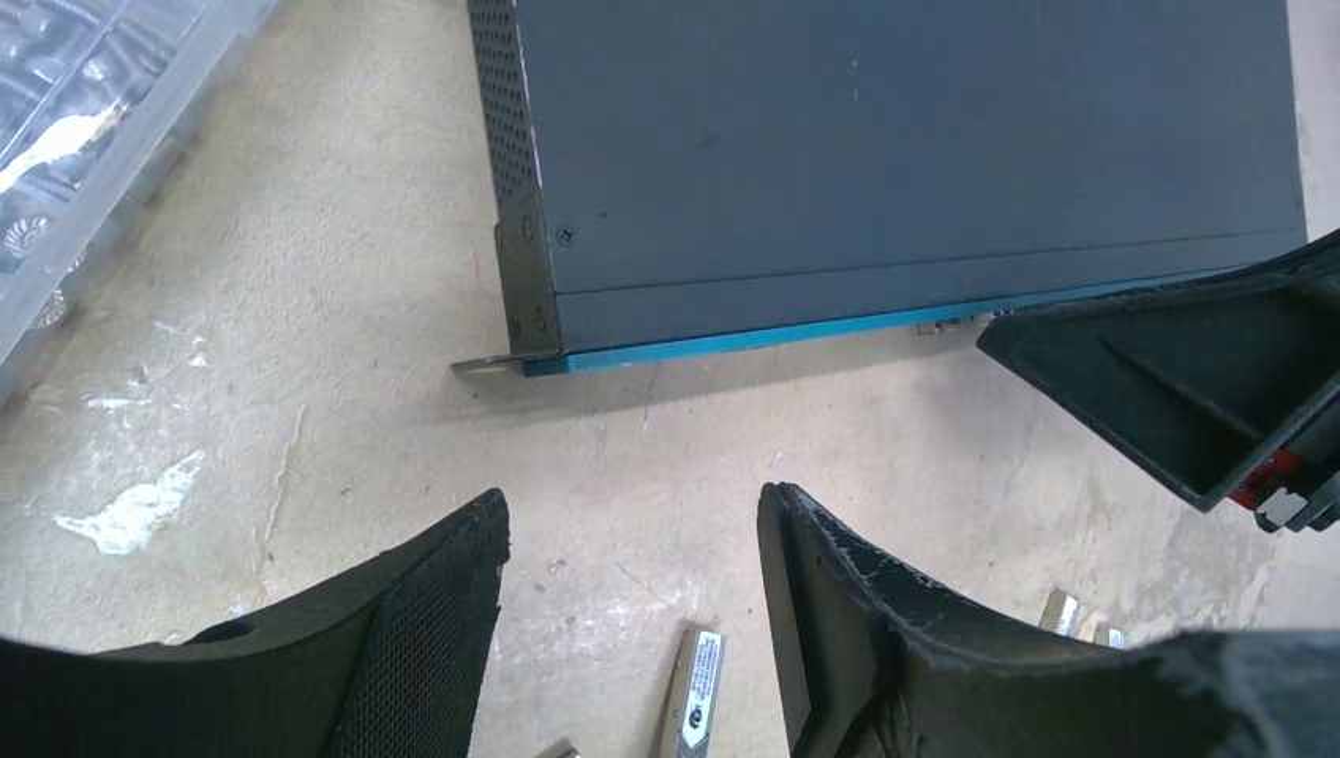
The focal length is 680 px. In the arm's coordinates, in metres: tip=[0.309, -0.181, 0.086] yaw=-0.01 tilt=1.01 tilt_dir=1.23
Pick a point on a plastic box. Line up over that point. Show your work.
Plastic box: at (119, 67)
Spot straight below the gripper: (544, 478)
Error right in the image ≈ -0.109 m
Error up in the image ≈ 0.098 m
Image right, in the arm's axes = (cos(yaw), sin(yaw)) = (cos(-0.01), sin(-0.01)) = (1.000, -0.010)
Image up, in the arm's axes = (-sin(yaw), cos(yaw)) = (0.010, 1.000)
Move = error right × image right + error up × image up = -0.109 × (1.000, -0.010) + 0.098 × (0.010, 1.000) = (-0.108, 0.099) m
Goal = tip + move = (0.309, -0.181) + (-0.108, 0.099) = (0.201, -0.082) m
Distance to move = √((-0.108)² + 0.099²) = 0.147 m
Lined up to begin with (within 0.02 m)? 0.147 ≥ 0.02, so no
